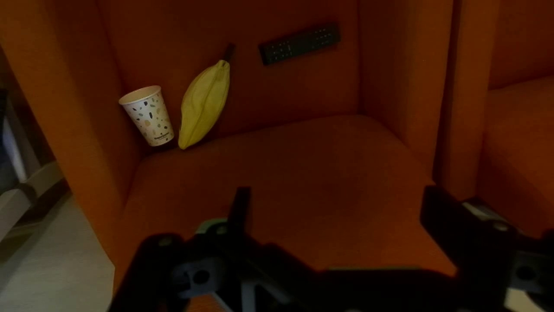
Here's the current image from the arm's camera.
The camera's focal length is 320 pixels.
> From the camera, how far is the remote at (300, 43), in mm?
about 711 millimetres
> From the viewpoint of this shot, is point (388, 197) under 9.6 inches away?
no
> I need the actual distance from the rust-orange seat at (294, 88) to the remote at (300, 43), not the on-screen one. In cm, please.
about 10.5 centimetres
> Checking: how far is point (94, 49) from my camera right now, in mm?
about 591 millimetres
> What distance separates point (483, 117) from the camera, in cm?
about 65.3 centimetres
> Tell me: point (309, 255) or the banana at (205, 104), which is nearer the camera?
point (309, 255)
